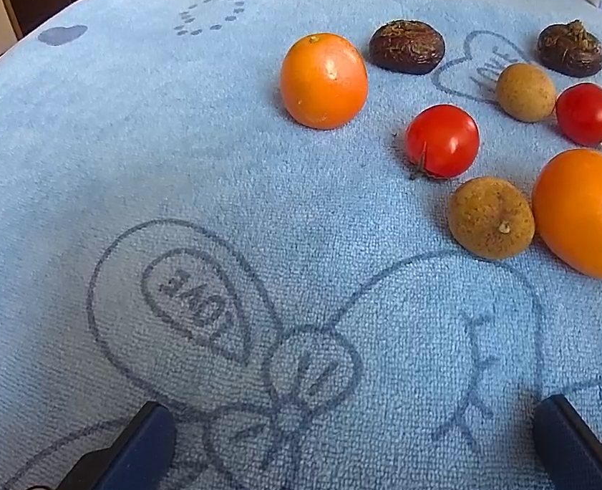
### What's the camera depth reading for the surface at [230, 411]?
11 cm

### Compute the depth of the surface at [413, 254] in camera coordinates.
14 cm

### Find the real distance, not the image one, between the surface at [21, 144] and the surface at [413, 254].
19 cm

### depth from camera for the surface at [295, 5]
27 cm

### Can you tell me whether the surface at [205, 339] or the surface at [583, 439] is closer to the camera?
the surface at [583, 439]

### What's farther from the viewpoint: the surface at [374, 3] or the surface at [21, 144]?
the surface at [374, 3]

### Let me check the distance from the surface at [374, 3] to the surface at [230, 411].
26 cm

